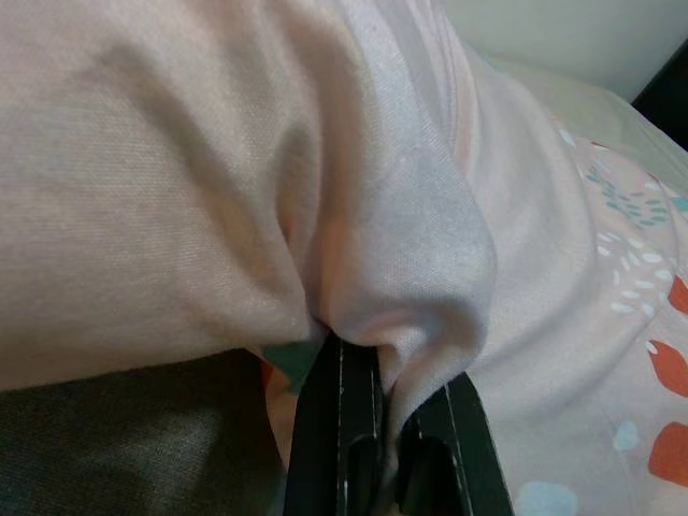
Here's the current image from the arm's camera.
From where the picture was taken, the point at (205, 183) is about 6 centimetres away.
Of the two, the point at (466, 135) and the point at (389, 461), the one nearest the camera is the point at (389, 461).
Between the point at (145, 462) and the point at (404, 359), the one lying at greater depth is the point at (145, 462).
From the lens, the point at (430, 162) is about 7 centimetres away.
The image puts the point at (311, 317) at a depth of 8 centimetres.
